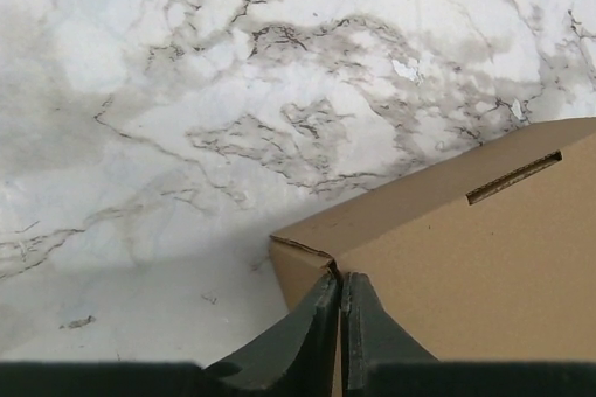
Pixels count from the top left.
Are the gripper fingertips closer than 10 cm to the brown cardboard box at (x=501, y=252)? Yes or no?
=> Yes.
